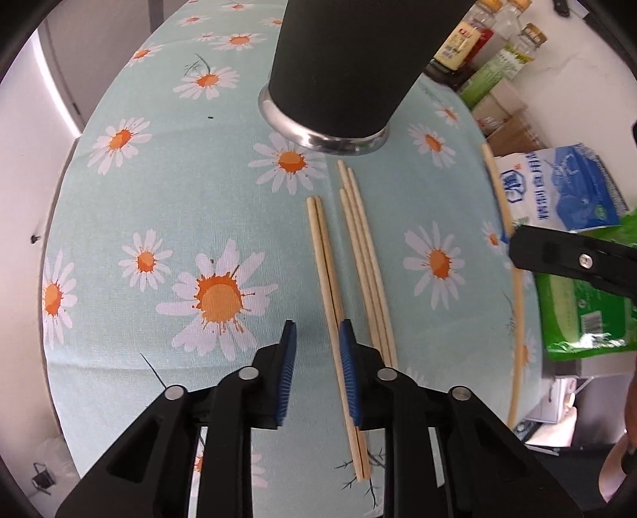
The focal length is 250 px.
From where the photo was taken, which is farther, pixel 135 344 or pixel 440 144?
pixel 440 144

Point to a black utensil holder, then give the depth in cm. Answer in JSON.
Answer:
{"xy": [339, 71], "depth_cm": 11.1}

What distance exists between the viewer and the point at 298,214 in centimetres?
15.3

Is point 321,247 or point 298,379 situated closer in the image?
point 298,379

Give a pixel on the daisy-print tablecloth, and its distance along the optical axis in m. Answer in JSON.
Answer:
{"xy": [159, 199], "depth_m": 0.131}

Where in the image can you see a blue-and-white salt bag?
(565, 187)

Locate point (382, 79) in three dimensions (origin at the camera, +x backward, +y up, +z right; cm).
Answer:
(-11.4, 11.4, 3.8)

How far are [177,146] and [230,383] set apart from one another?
16.4 centimetres

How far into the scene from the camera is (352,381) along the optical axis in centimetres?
7.9

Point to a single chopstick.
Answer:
(516,318)

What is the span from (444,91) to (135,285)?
434 millimetres

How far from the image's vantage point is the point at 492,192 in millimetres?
224

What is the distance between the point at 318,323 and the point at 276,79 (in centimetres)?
17.5

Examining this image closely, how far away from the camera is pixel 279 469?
109mm

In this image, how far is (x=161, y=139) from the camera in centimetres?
14.0

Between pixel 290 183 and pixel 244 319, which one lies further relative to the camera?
pixel 290 183

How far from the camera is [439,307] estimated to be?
16.4 centimetres

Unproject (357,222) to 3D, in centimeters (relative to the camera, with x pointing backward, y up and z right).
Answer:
(-16.0, 2.9, 2.5)

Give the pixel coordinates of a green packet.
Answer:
(584, 311)

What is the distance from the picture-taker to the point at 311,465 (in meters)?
0.114

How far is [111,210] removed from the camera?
4.68 inches

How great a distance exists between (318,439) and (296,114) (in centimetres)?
21.5
